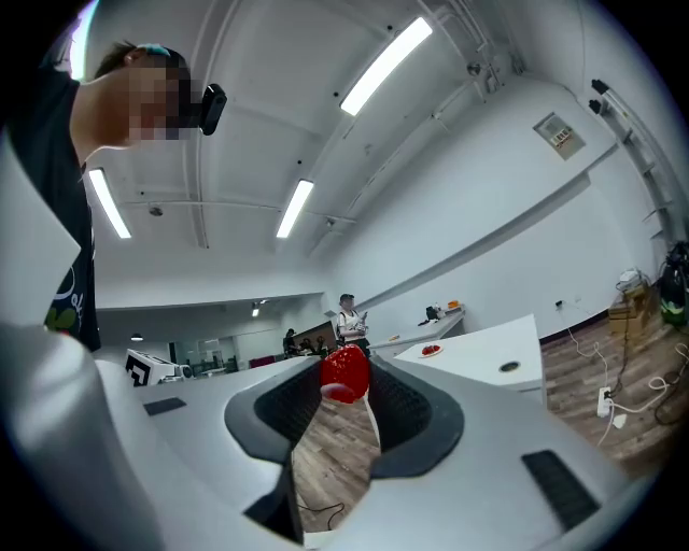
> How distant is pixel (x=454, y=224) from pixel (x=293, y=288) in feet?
11.0 ft
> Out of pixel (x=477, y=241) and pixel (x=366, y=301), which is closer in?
pixel (x=477, y=241)
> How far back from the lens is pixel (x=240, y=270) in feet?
10.5 ft
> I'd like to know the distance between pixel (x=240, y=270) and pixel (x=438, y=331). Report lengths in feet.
12.1 ft
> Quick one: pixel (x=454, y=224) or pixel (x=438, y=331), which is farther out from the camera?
pixel (x=454, y=224)
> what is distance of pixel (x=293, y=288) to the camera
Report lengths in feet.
12.1 ft
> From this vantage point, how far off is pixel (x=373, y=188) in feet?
8.7 ft
